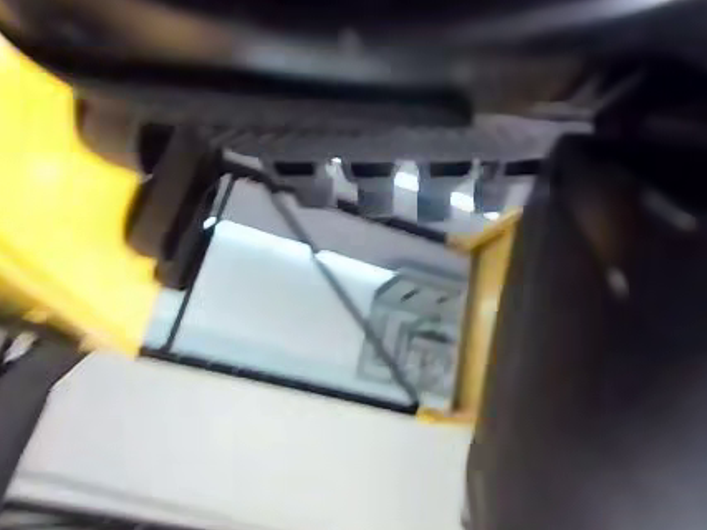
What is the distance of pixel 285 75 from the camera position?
0.178 feet

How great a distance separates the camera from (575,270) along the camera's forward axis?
0.051 meters

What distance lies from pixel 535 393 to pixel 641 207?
0.024m

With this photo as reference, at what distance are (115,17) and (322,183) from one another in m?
0.064

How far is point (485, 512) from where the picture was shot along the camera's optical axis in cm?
6.5

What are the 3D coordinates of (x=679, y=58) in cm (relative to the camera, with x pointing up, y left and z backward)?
(2.1, -3.3, -4.6)

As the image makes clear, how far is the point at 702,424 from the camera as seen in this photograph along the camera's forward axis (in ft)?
0.146

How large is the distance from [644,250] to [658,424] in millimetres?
17

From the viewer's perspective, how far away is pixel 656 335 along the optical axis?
0.046 metres

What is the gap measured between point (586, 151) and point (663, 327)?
20mm

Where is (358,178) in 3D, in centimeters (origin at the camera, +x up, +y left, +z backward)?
(1.9, -0.1, -10.9)

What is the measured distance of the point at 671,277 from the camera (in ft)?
0.145

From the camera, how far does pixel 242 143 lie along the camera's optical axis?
0.248ft

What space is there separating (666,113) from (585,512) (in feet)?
0.146

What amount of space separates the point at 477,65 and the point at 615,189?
19 millimetres

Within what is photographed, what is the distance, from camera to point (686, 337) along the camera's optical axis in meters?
0.045

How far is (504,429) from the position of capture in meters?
0.061

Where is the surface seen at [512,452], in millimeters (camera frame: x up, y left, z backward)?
(-23, -20, -60)
